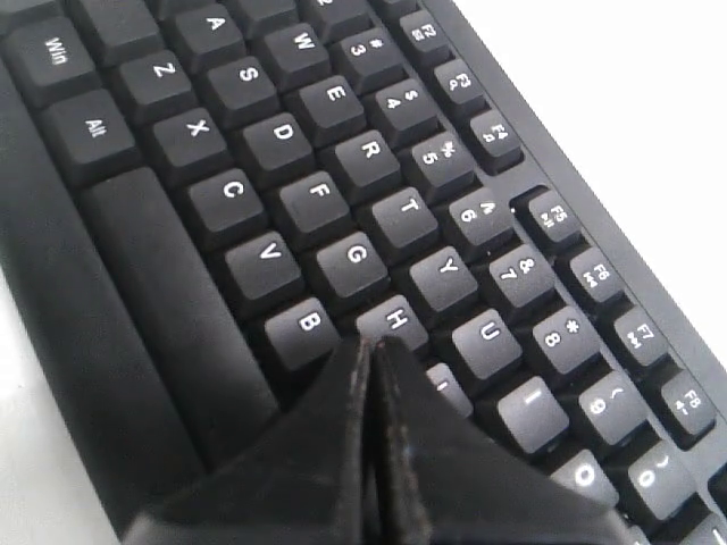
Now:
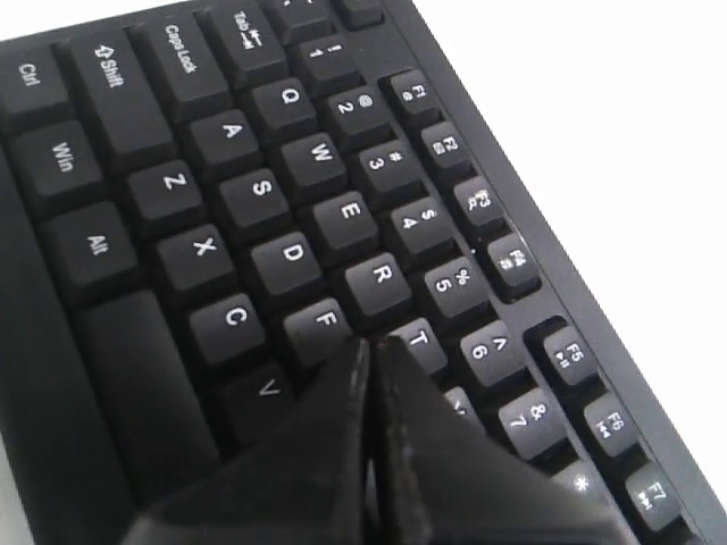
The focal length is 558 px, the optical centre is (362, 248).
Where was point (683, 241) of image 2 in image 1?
[662, 128]
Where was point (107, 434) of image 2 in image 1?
[119, 297]
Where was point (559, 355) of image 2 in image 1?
[544, 216]
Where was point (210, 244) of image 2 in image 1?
[203, 126]
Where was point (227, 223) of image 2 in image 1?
[218, 107]
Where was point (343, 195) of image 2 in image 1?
[328, 79]
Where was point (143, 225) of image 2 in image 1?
[138, 110]
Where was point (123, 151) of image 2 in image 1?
[113, 44]
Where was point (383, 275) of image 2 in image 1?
[371, 150]
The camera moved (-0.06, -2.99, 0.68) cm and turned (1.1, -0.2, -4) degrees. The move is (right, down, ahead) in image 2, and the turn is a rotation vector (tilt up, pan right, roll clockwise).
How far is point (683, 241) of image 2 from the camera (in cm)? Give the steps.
Match in image 1: (662, 128)
Lens distortion: small
Without the rotation = (662, 128) rotated by (-1.1, 0.2, 4) degrees = (671, 160)
Shift in y = 160 − 241 = -81 px
Pixels from centre = 160 − 248 = -88 px
Depth = (focal length × move down − pixels from centre × move ahead) ÷ shift = (558 × (-2.99) − (-88) × 0.68) ÷ (-81) = (-1668.42 − (-59.84)) ÷ (-81) = -1608.58 ÷ (-81) = 19.9 cm
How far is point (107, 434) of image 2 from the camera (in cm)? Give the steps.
Match in image 1: (119, 297)
Lens distortion: small
Without the rotation = (119, 297) rotated by (-1.1, 0.2, 4) degrees = (118, 291)
Shift in y = 291 − 434 = -143 px
Pixels from centre = 291 − 248 = 43 px
Depth = (focal length × move down − pixels from centre × move ahead) ÷ shift = (558 × (-2.99) − 43 × 0.68) ÷ (-143) = (-1668.42 − 29.24) ÷ (-143) = -1697.66 ÷ (-143) = 11.9 cm
